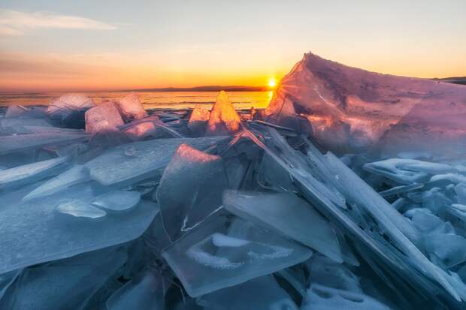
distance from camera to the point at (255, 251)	1.58 meters.
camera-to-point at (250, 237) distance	1.65 meters.
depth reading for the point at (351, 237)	1.70 meters.
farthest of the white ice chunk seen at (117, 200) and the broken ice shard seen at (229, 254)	The white ice chunk.
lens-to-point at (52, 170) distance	2.32 meters.
